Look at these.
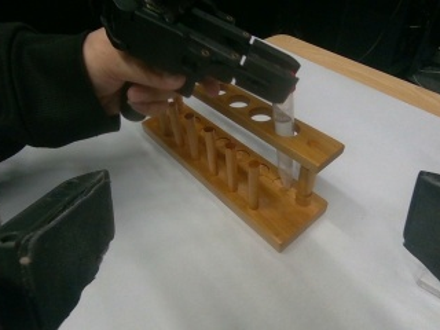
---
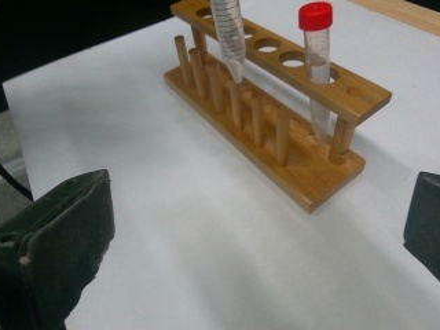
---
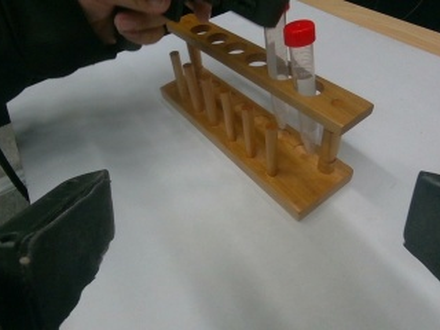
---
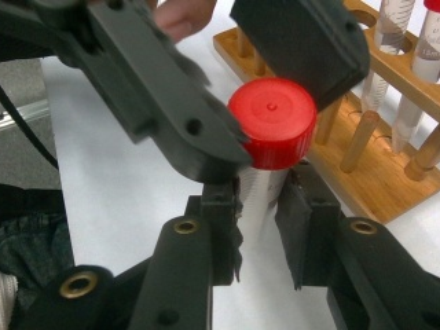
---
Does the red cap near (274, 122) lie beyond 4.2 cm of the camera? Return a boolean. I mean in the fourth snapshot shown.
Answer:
True
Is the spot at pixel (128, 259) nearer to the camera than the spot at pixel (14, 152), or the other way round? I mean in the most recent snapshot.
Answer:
The spot at pixel (128, 259)
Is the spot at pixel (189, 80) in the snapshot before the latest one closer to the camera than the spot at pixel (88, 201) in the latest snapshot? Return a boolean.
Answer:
False
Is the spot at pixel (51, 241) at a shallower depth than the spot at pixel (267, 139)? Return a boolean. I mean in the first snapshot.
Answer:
True
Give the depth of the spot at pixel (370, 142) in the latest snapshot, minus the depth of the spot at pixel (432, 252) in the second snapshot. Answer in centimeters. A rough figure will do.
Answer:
15 cm
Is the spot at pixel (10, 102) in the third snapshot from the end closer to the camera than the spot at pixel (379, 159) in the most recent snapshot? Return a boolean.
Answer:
False
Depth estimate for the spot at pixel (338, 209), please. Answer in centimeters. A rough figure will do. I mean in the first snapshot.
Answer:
29 cm
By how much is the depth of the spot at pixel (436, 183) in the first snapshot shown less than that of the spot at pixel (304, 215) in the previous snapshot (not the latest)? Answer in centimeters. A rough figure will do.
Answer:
17 cm
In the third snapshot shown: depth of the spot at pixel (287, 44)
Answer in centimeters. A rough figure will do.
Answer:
20 cm
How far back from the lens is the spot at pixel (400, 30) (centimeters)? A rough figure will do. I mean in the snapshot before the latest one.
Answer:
47 cm
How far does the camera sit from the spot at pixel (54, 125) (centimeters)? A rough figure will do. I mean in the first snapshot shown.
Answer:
26 cm
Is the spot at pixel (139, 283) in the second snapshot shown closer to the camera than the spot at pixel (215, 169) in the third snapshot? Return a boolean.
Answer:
True
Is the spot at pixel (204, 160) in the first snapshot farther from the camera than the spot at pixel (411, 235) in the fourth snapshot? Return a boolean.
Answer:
True
